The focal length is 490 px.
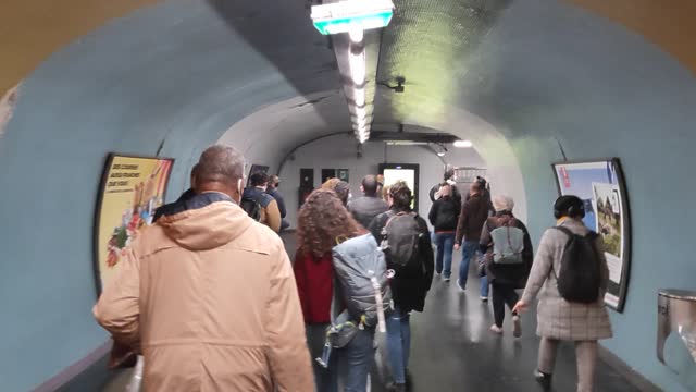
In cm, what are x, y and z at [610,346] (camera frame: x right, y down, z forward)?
(296, 170, 547)

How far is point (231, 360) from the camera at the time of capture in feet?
6.29

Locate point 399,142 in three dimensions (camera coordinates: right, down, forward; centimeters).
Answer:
(180, -188, 1694)

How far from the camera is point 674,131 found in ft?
12.3

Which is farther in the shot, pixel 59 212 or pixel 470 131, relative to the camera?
pixel 470 131

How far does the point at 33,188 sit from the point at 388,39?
3.26 meters

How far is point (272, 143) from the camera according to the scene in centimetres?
1274

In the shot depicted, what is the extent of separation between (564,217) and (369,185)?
1.72 m

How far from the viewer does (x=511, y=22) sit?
351 cm

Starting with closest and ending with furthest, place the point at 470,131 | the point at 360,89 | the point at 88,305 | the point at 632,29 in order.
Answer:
the point at 632,29, the point at 88,305, the point at 360,89, the point at 470,131

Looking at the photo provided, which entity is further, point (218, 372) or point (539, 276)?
point (539, 276)

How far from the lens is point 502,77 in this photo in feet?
17.0

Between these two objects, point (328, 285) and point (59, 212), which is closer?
point (328, 285)

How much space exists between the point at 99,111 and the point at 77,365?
98.1 inches

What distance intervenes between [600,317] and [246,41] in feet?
12.3

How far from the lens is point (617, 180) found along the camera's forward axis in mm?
4992

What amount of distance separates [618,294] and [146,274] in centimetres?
501

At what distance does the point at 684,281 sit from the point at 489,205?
466cm

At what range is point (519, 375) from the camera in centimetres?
486

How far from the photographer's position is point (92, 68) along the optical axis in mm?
3383

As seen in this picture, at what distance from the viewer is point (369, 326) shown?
10.3ft

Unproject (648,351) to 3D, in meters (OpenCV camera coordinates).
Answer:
(2.84, 1.47, 4.59)

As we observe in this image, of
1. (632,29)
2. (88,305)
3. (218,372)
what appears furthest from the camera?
(88,305)
